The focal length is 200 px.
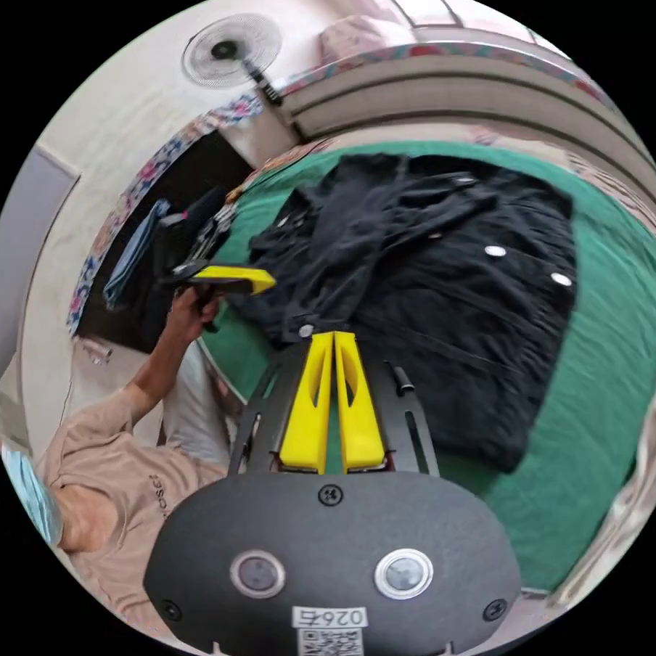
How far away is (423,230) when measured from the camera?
435 millimetres

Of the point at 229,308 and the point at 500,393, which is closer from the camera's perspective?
the point at 500,393

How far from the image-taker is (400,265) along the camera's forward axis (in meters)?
0.450

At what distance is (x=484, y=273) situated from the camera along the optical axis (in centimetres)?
33.7

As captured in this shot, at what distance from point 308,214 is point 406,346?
2.011ft

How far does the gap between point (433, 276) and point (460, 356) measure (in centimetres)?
18.2

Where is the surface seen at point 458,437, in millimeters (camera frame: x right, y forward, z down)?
(222, 271, 183)

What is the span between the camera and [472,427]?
0.866 feet

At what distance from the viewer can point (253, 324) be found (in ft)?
2.090

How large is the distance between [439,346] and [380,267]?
23.4cm

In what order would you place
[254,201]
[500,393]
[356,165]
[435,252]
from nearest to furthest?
[500,393] < [435,252] < [356,165] < [254,201]

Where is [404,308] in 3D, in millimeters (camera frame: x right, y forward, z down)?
(163, 414, -43)

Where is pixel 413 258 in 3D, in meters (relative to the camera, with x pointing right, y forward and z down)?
(0.197, 0.437, -0.164)

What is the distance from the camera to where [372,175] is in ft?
2.083

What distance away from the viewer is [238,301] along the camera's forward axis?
0.695 metres

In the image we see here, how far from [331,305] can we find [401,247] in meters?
0.226

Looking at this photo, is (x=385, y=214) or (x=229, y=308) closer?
(x=385, y=214)

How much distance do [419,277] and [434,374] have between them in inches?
8.39

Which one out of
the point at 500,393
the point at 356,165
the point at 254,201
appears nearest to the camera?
the point at 500,393

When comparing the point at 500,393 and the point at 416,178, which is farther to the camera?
the point at 416,178

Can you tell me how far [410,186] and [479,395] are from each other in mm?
594

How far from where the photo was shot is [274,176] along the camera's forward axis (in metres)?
1.194

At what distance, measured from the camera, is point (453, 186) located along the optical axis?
43.6cm
